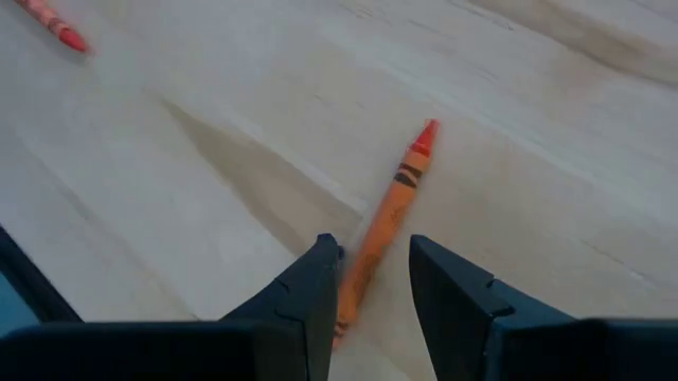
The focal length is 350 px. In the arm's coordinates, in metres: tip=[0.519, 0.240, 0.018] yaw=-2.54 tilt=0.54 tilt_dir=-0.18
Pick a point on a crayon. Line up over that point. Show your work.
Crayon: pixel (390, 206)
Spot straight below the gripper: (392, 242)
Offset right in the picture ≈ -0.001 m
Offset up in the picture ≈ 0.013 m
Picture right, in the arm's axes = (cos(yaw), sin(yaw)) = (cos(-2.54), sin(-2.54)) = (-0.824, -0.566)
Picture up, in the arm's axes = (-sin(yaw), cos(yaw)) = (0.566, -0.824)
Move = offset right · picture right + offset up · picture up = -0.001 · (-0.824, -0.566) + 0.013 · (0.566, -0.824) = (0.008, -0.010) m
New position = tip + move = (0.519, 0.240) + (0.008, -0.010) = (0.527, 0.230) m
Length of the move = √(0.008² + (-0.010)²) = 0.013 m
Lined up before the move (within 0.02 m)? 0.013 < 0.02, so yes
